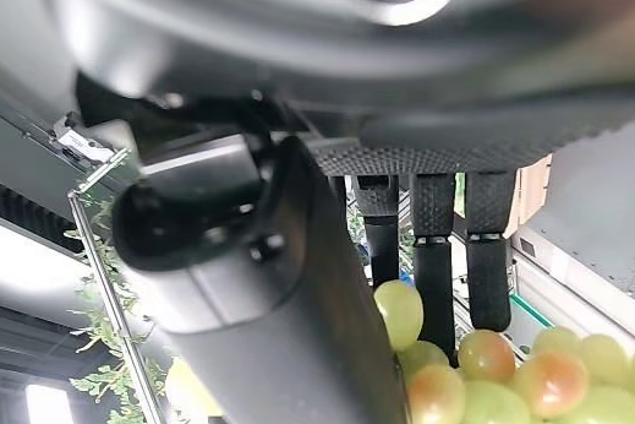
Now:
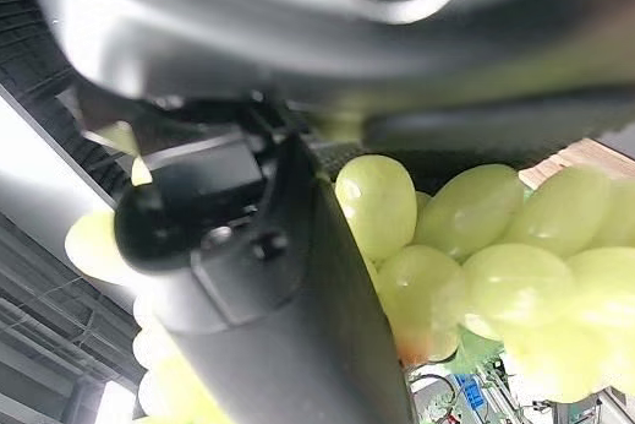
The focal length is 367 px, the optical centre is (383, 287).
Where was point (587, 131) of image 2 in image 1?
on the gripper
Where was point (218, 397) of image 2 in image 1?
on the gripper
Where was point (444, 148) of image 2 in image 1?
on the gripper
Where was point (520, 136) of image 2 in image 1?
on the gripper
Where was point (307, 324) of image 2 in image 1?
on the gripper
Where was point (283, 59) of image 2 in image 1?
on the gripper
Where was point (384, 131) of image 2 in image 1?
on the gripper
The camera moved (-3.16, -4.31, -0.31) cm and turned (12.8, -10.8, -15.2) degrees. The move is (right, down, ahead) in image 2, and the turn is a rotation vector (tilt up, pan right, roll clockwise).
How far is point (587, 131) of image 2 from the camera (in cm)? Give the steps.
In image 1: it moves with the camera, so can't triangulate
Depth: about 7.3 cm
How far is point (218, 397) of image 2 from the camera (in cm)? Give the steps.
In image 1: it moves with the camera, so can't triangulate
Depth: about 7.0 cm
